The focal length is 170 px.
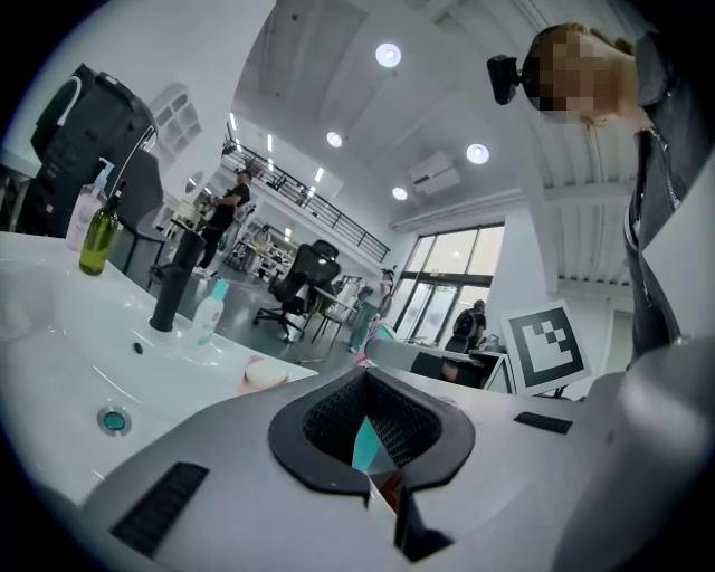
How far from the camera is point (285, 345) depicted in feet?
5.037

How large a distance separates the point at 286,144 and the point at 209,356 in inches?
284.04

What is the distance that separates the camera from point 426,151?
3.936m

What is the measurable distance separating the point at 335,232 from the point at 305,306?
4.547m

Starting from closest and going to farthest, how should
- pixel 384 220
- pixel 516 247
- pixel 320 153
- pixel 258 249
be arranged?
pixel 516 247 → pixel 258 249 → pixel 320 153 → pixel 384 220

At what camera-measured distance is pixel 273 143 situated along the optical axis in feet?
15.058

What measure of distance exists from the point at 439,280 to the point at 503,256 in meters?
1.888

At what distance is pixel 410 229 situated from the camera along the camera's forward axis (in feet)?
21.031

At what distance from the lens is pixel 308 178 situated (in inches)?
218.58

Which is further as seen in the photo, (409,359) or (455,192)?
(455,192)

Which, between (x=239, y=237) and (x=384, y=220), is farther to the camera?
(x=384, y=220)

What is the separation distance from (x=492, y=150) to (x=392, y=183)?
3502 millimetres

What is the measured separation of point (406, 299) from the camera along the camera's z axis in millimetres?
5379

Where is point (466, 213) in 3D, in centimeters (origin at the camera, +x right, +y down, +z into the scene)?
(313.6, -210.4, 434.1)

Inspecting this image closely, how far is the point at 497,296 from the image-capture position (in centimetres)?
278.8

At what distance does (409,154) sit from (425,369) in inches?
234.20

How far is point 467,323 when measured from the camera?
2.426 meters

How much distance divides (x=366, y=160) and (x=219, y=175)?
491.5 centimetres

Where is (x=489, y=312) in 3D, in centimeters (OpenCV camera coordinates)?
(249.1, 53.7, 278.5)

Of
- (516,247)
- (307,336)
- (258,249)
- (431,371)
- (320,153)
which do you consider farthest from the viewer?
(320,153)

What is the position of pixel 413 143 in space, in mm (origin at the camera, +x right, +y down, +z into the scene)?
(1516, -4046, 3894)

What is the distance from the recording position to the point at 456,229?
16.449ft
